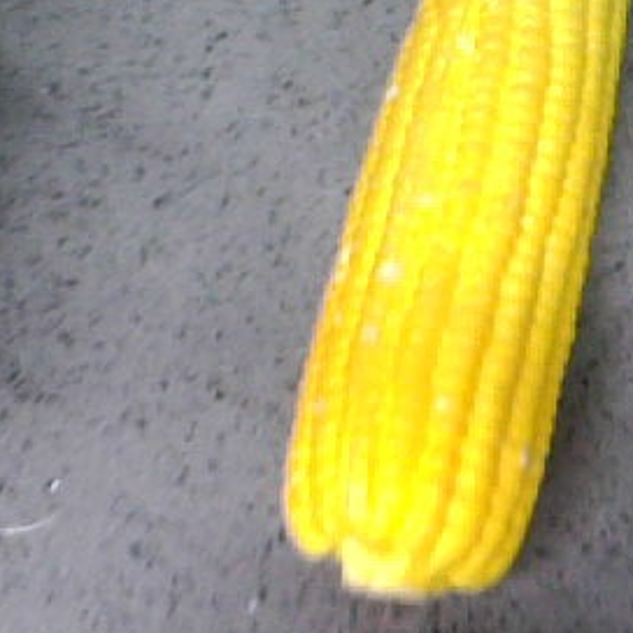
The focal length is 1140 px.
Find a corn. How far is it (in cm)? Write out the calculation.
Location: (447, 326)
Opposite edges: (346, 229), (579, 283)
Apparent size = √((579 - 346)² + (283 - 229)²) = 239 px
True size ≈ 4.8 cm
Depth = focal length · true size / apparent size = 1140 · 4.8 / 239 = 22.9 cm
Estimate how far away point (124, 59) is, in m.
0.275
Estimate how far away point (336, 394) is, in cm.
21.9
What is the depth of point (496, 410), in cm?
21.5
